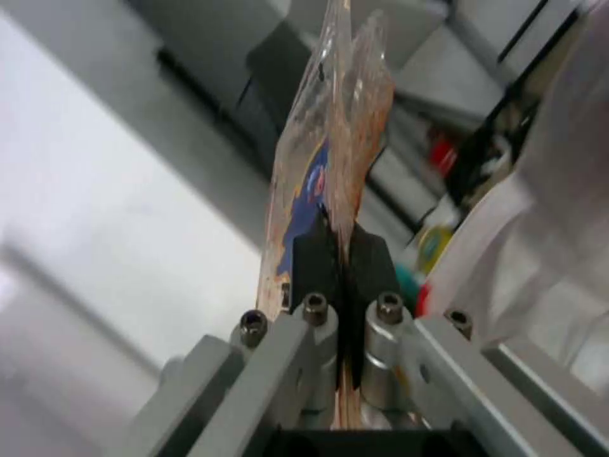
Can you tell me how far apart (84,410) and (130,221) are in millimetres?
746

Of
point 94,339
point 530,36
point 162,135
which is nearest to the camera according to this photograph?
point 162,135

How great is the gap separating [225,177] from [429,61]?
2305 millimetres

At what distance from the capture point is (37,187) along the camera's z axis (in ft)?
2.703

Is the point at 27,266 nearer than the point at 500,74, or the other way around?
the point at 27,266

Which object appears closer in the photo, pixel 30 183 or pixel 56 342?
pixel 30 183

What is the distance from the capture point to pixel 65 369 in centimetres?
111.1

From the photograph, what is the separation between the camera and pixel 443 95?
261.9 cm

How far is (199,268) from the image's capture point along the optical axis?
83.5cm

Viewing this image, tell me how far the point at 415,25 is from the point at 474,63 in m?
1.409

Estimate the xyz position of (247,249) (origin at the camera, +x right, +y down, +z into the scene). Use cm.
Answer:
(-14.6, 3.7, 78.3)

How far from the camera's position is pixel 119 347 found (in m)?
1.027

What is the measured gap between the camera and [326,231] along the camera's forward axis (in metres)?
0.122

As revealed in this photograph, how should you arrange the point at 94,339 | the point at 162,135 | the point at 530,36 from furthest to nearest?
the point at 530,36 → the point at 94,339 → the point at 162,135

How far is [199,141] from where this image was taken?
851 millimetres

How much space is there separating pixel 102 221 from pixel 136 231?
0.100 m

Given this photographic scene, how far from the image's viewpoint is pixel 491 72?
247.6 centimetres

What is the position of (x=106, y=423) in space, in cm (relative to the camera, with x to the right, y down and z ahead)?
(-76.3, 55.6, 118.0)

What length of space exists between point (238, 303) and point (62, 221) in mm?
523

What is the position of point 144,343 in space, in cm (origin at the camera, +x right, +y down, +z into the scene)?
(-52.1, 27.5, 99.6)

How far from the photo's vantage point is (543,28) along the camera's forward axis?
232.6 centimetres

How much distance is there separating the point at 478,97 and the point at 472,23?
445 millimetres

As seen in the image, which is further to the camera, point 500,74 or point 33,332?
point 500,74
